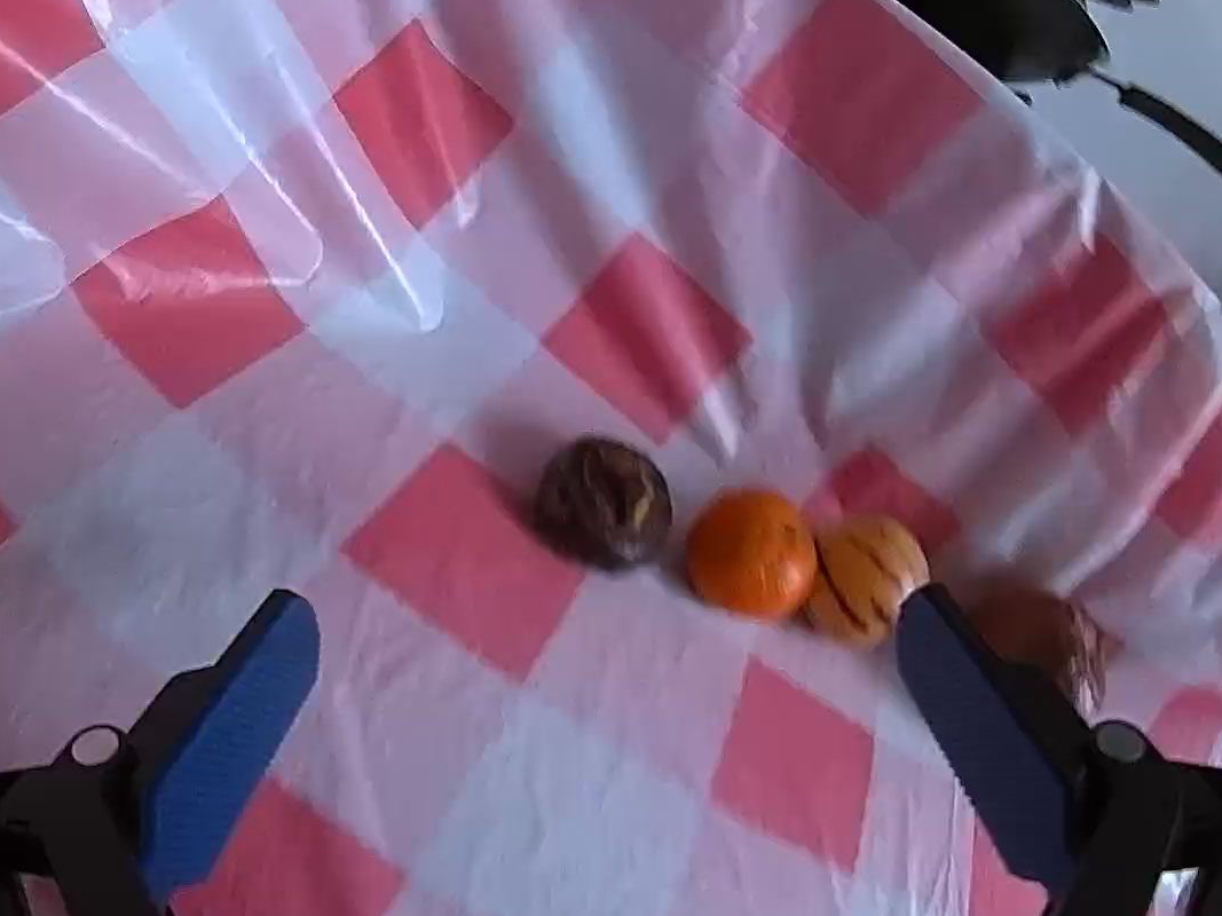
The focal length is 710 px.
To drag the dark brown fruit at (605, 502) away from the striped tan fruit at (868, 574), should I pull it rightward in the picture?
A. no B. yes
A
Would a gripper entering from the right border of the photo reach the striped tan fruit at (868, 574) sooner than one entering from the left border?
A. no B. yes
B
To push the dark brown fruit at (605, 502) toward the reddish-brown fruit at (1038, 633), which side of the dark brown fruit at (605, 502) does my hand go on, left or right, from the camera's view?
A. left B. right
A
